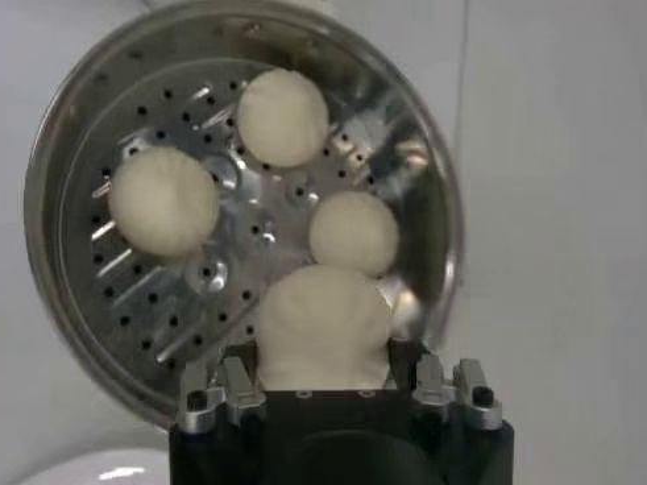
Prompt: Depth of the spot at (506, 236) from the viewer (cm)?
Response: Depth: 60.2 centimeters.

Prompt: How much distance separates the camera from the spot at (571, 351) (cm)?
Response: The camera is 59.5 centimeters from the spot at (571, 351).

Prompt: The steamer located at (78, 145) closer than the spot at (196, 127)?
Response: Yes

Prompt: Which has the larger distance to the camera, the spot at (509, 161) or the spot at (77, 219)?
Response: The spot at (509, 161), I'd say.

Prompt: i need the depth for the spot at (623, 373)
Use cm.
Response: The camera is 61.3 centimeters from the spot at (623, 373).

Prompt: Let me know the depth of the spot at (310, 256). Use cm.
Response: Roughly 36.6 centimeters from the viewpoint.

